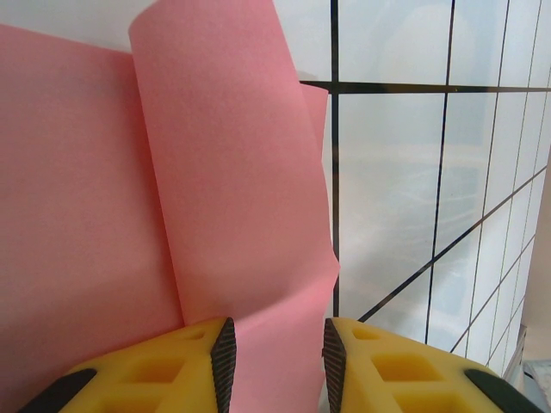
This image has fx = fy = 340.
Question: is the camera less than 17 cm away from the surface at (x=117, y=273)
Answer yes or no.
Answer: Yes.

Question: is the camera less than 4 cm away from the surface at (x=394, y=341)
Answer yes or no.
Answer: No.

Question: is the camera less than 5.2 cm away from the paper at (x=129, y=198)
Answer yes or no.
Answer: No.

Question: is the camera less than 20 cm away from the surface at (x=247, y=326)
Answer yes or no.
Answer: Yes.

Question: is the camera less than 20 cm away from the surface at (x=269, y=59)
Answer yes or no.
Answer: Yes.

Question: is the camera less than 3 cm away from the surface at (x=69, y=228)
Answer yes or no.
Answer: No.

